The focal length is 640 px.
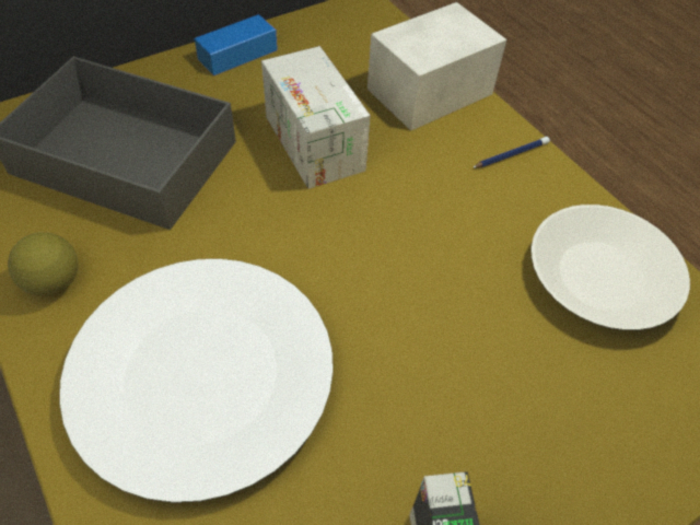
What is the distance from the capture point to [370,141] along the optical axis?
2.371 feet

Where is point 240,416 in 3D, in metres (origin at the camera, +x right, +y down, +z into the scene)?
(-0.089, 0.124, 0.517)

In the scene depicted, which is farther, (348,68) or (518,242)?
(348,68)

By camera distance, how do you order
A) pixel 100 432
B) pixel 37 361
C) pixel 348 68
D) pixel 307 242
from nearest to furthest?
1. pixel 100 432
2. pixel 37 361
3. pixel 307 242
4. pixel 348 68

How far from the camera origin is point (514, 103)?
5.707ft

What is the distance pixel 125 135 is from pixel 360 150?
266 millimetres

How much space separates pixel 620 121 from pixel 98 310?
1.544m

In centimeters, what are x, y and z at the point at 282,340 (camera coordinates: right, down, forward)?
(-5.8, 6.8, 55.6)

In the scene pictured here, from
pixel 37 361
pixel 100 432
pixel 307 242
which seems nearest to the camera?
pixel 100 432

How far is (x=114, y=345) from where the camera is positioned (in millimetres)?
546

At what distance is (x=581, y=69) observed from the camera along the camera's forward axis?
6.040ft

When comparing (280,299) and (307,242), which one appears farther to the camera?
(307,242)

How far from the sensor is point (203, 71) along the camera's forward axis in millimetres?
788

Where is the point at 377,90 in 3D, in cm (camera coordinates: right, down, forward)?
(3.3, -20.4, 75.8)

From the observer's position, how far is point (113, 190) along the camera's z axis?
62.0 cm

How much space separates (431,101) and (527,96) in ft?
3.762

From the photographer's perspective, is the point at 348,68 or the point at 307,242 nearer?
the point at 307,242

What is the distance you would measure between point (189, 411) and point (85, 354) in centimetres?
10.2

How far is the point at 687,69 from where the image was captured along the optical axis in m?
1.859

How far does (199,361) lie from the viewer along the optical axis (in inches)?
21.48

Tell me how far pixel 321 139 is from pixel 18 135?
319mm

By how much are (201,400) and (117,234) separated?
20.6cm

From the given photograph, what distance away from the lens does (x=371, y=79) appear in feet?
2.492
